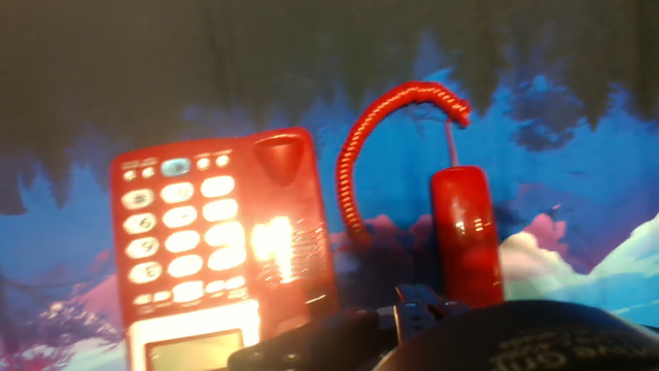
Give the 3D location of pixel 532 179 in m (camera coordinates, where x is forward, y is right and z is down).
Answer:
(0.407, 0.172, -0.007)

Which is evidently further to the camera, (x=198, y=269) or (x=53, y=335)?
(x=53, y=335)

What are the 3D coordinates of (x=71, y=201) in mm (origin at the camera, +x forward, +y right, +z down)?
(392, -221, 12)

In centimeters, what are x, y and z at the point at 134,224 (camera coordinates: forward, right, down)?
(36.0, -15.5, 2.8)

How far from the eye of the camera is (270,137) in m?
0.375

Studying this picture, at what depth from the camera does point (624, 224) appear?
414 millimetres

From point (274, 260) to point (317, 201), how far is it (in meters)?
0.057

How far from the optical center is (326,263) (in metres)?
0.367

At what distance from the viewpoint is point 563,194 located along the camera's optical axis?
16.12 inches

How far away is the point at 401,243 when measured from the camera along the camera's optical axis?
1.327ft

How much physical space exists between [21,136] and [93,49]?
9.4 cm

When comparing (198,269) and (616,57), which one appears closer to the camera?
(198,269)

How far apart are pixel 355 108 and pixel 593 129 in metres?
0.208

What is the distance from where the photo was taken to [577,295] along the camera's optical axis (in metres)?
0.417

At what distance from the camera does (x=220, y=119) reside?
0.391 metres

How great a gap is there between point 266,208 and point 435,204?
14.0 cm

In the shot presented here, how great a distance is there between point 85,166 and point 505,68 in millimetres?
363

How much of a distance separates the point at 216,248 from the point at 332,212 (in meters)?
0.101

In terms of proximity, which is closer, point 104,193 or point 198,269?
point 198,269

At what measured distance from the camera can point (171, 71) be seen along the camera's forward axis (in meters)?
0.387

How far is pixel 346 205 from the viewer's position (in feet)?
1.281
